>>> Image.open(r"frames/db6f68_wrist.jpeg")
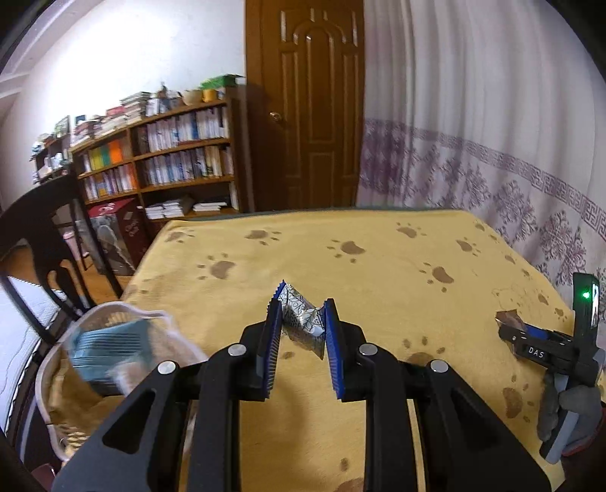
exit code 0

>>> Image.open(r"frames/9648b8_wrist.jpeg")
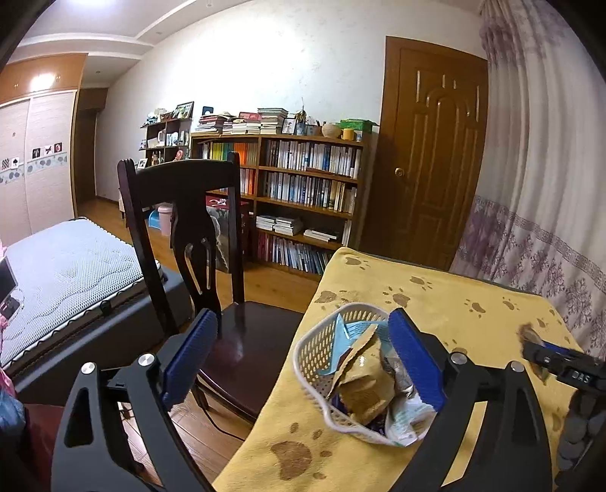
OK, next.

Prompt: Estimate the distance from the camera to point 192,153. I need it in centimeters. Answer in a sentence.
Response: In camera coordinates, point 192,153 has a depth of 196.3 cm.

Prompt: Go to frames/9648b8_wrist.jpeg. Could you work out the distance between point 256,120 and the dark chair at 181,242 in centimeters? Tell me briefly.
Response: Straight-line distance, point 256,120 to the dark chair at 181,242: 143.0 cm.

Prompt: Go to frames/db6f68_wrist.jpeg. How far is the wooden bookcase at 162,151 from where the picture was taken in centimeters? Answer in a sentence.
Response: The range from the camera to the wooden bookcase at 162,151 is 130.6 cm.

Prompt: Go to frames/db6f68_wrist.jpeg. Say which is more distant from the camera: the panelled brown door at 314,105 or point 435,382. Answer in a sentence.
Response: Of the panelled brown door at 314,105 and point 435,382, the more distant from the viewpoint is the panelled brown door at 314,105.

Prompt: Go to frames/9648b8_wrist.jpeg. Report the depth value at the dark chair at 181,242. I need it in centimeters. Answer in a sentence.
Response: The camera sees the dark chair at 181,242 at a depth of 56.6 cm.

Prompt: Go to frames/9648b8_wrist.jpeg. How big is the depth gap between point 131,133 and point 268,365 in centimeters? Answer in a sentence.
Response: Along the depth axis, point 131,133 lies beyond point 268,365 by 199.1 cm.

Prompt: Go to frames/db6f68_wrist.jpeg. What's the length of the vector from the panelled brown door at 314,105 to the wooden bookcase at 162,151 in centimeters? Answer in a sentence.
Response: Taking depth into account, the panelled brown door at 314,105 and the wooden bookcase at 162,151 are 109.2 cm apart.

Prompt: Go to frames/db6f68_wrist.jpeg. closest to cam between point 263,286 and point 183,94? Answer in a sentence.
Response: Comparing point 263,286 with point 183,94, the nearer to the camera is point 263,286.

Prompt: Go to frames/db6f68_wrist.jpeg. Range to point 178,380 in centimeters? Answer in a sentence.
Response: The z-distance from the camera to point 178,380 is 5.8 cm.

